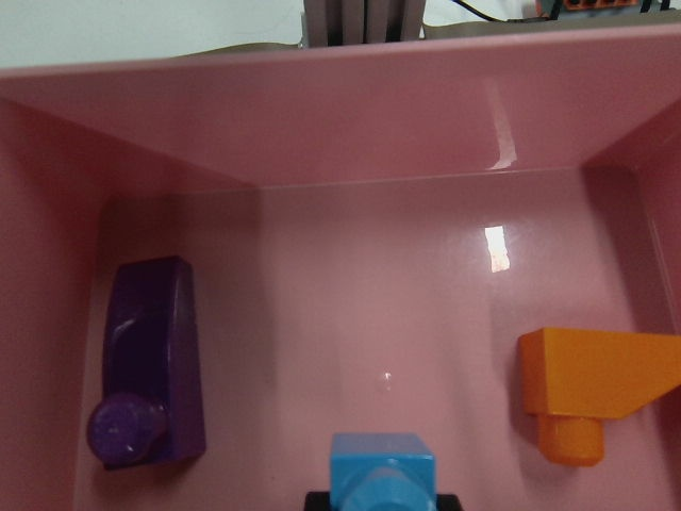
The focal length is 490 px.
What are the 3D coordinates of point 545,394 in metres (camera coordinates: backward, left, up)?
(-0.214, -0.088, -0.061)

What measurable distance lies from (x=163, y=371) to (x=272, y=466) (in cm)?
7.0

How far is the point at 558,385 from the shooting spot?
0.212 meters

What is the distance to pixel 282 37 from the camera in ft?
1.440

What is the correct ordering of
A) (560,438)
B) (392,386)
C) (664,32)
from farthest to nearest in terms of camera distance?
(392,386) → (560,438) → (664,32)

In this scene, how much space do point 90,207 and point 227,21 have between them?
259mm

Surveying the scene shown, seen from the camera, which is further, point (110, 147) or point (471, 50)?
point (110, 147)

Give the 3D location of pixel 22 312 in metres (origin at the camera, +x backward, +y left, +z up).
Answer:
(-0.210, 0.137, -0.025)

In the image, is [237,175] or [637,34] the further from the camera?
[237,175]

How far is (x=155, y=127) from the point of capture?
8.64 inches

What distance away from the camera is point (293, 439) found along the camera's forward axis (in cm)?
23.7

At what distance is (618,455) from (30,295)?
0.280 metres

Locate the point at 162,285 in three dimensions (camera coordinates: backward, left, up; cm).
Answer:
(-23.4, 8.6, -1.5)

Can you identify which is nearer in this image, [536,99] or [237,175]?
[536,99]

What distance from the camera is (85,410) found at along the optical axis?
0.245m

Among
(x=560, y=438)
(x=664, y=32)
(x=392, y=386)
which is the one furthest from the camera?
(x=392, y=386)

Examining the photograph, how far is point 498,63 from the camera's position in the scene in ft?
0.637

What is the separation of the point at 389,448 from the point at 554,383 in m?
0.100

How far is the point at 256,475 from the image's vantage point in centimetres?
23.3

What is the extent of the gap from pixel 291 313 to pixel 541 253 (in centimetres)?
13.6

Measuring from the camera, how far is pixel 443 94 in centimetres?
21.0

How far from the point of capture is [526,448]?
0.234 metres

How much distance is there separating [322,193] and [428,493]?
0.172m
